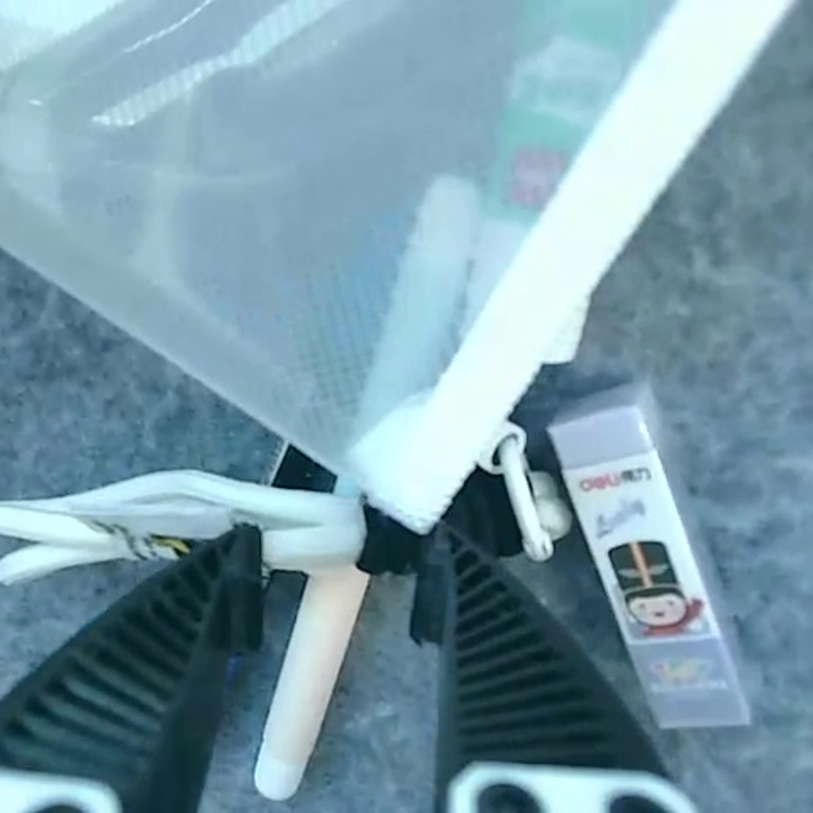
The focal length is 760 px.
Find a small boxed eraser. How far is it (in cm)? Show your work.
Pixel: (656, 568)
Endpoints: (594, 397), (707, 725)
Span in pixels = sqrt((707 - 594)^2 + (725 - 397)^2) = 347 px
True span ≈ 6.1 cm
Distance from the camera = focal length * true span / span in pixels = 760 * 6.1 / 347 = 13.4 cm
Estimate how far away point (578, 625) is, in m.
0.154
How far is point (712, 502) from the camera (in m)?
0.139
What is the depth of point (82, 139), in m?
0.156
